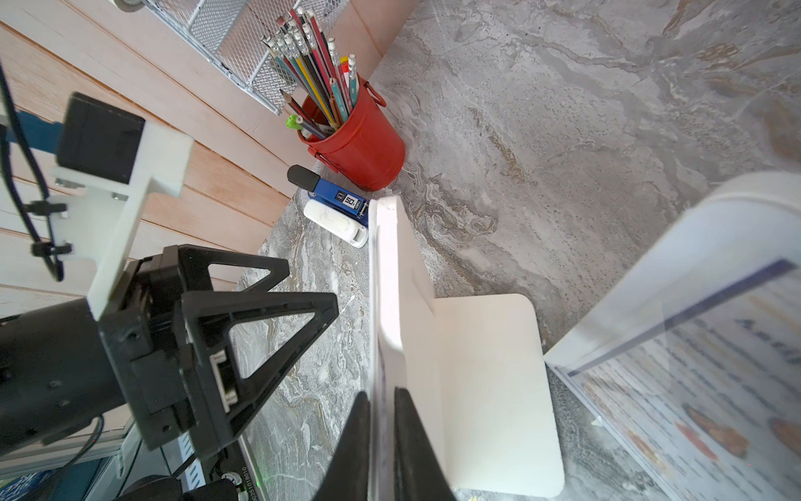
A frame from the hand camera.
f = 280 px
How far past the fingertips, in the pointing direction, is the red pencil cup at <363, 152>? Measure in centimetres. Round it.

29 cm.

How far sideways must you move the gripper to be aligned with the red pencil cup at <363, 152>? Measure in centimetres. Round it.

3 cm to the left.

How far vertically does the red pencil cup at <363, 152> sit from the gripper's forward line, in the gripper's own frame? Measure in centimetres. Round it.

3 cm up.

